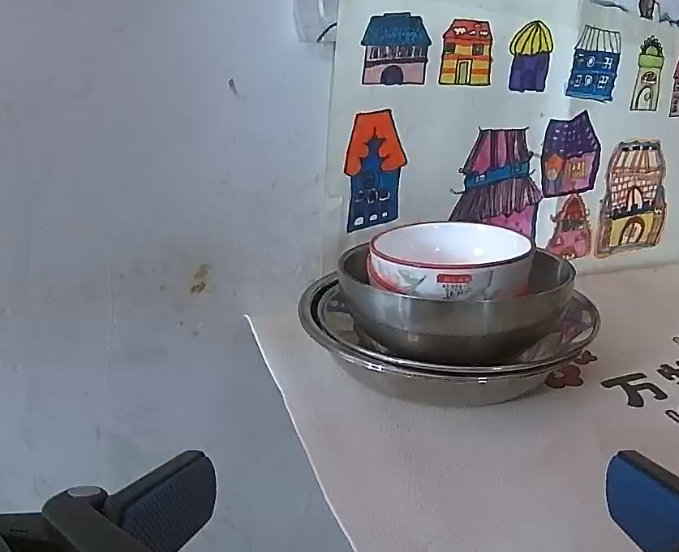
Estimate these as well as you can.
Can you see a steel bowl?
yes
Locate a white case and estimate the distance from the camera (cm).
I can't tell, because I don't see any white case.
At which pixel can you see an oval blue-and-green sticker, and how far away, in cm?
This photo doesn't show any oval blue-and-green sticker.
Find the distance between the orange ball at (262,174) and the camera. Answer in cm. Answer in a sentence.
I can't find the orange ball in this picture.
